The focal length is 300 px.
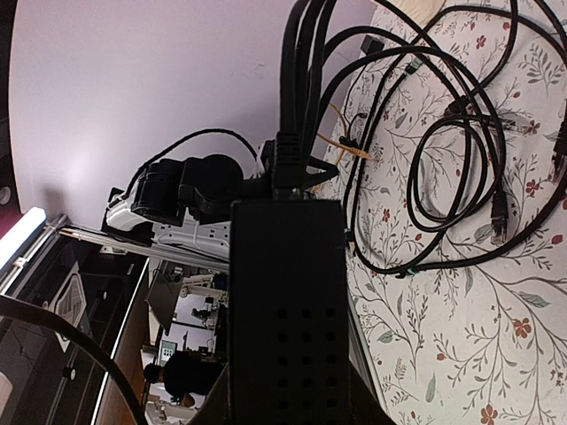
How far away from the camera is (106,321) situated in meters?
4.36

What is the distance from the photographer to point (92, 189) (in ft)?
2.55

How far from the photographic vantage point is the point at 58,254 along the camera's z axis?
3304 mm

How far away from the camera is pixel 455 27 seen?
0.28 metres

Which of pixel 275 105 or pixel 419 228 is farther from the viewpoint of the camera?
pixel 275 105

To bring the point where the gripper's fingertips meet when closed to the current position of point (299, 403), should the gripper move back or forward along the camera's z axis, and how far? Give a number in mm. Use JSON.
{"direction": "back", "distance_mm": 37}

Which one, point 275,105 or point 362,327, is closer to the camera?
point 362,327

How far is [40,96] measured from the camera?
1.992ft

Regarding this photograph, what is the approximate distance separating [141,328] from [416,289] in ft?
16.99

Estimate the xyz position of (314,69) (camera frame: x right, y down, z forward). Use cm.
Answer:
(1.2, -5.7, 11.2)

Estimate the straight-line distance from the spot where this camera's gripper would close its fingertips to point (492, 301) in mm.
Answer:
194

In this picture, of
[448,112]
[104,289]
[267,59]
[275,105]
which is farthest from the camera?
[104,289]

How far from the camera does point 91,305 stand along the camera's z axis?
4431 millimetres

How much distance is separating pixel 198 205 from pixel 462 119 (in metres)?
0.31

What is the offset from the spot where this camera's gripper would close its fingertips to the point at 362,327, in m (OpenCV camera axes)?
(0.105, 0.106, 0.288)

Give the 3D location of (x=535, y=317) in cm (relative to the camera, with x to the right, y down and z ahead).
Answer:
(17.5, 7.4, 15.1)

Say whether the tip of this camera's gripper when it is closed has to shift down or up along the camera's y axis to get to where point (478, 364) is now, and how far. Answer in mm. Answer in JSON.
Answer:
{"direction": "down", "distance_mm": 71}

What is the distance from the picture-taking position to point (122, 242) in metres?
0.84

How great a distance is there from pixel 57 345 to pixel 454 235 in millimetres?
5071

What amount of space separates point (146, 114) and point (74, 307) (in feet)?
12.83

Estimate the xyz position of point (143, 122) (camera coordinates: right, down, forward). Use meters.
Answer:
(-0.358, -0.225, 0.688)

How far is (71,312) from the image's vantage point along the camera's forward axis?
125.10 inches

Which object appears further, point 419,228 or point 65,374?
point 65,374

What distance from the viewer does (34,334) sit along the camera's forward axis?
3.00 metres

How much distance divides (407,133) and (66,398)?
4.78m

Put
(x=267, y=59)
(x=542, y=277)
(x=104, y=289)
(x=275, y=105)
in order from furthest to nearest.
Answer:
1. (x=104, y=289)
2. (x=275, y=105)
3. (x=267, y=59)
4. (x=542, y=277)

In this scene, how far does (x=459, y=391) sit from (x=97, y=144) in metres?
0.90
